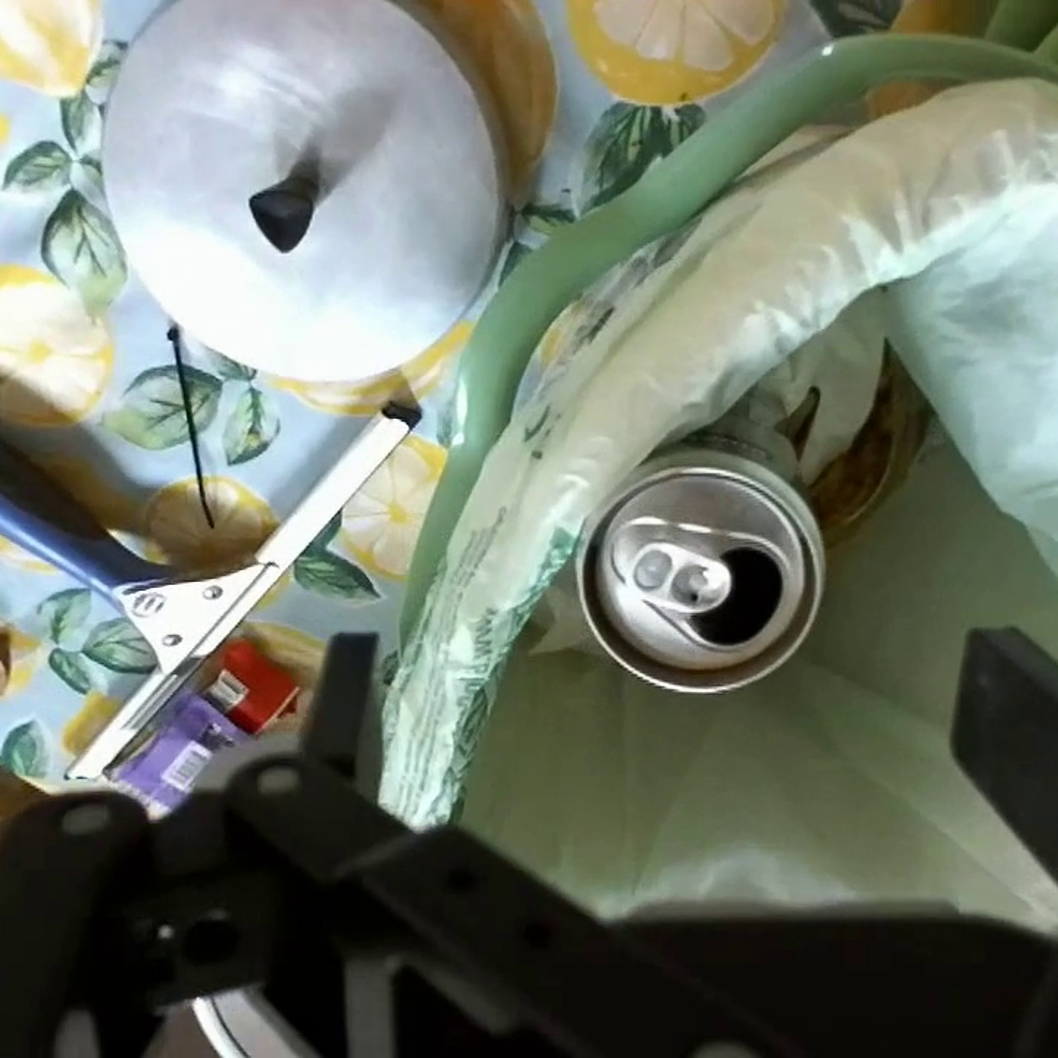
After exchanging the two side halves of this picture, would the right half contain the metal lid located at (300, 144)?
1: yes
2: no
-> 1
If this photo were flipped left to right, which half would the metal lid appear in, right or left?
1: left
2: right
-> 2
